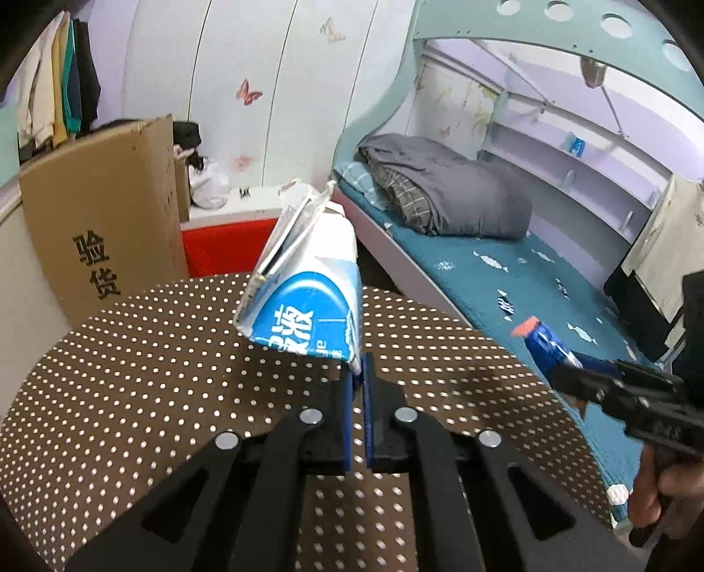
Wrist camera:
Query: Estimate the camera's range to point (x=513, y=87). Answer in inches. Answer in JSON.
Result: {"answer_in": 49.5}
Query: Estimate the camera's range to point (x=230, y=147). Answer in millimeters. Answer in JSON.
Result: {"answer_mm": 1061}
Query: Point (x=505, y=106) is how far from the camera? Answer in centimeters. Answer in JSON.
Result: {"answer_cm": 139.8}
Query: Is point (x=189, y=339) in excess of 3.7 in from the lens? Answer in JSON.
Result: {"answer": true}
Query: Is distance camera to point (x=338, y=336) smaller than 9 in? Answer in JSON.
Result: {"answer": true}
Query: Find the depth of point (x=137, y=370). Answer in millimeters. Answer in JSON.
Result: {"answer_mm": 152}
